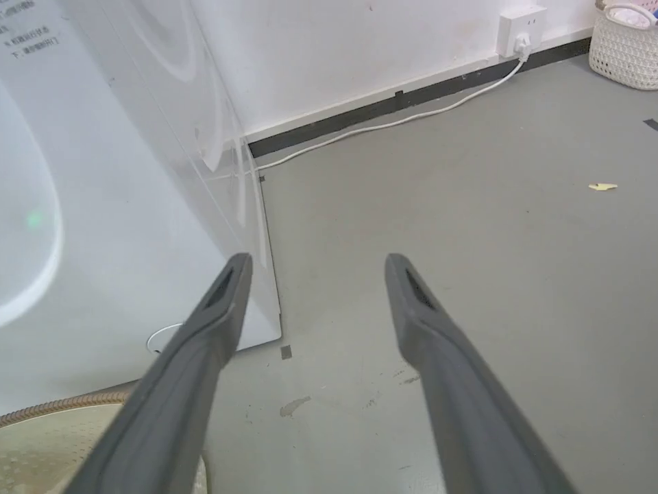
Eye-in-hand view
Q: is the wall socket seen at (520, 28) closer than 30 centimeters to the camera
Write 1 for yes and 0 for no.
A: 0
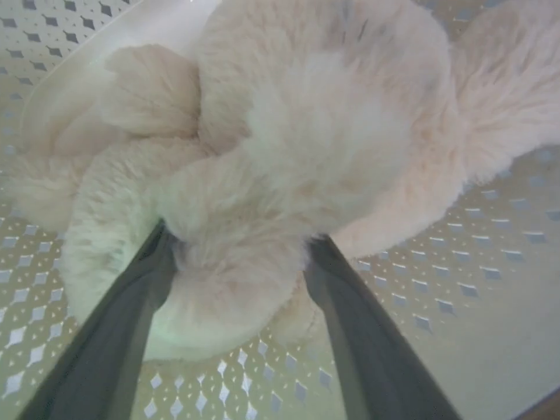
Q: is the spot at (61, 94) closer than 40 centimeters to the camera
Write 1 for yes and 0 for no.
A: 1
